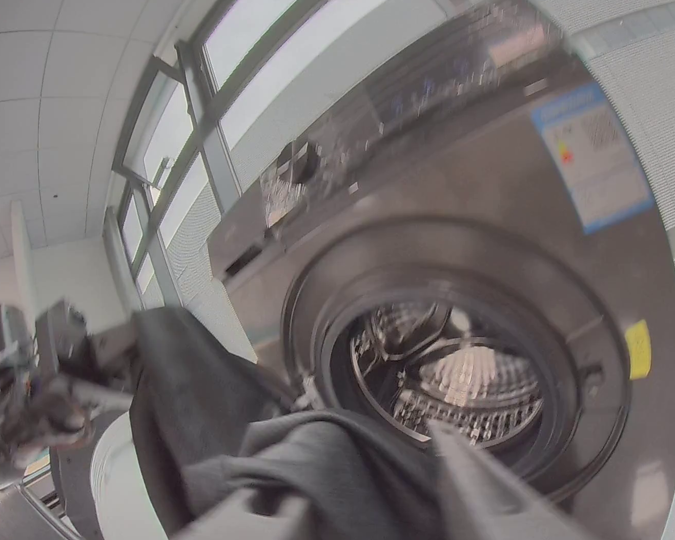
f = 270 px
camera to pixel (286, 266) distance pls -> 14.3 in
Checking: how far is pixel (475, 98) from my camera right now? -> 7.1 in
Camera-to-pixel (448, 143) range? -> 8.2 in
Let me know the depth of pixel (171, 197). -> 84.2 in
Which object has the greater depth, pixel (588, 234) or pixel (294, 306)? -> pixel (294, 306)
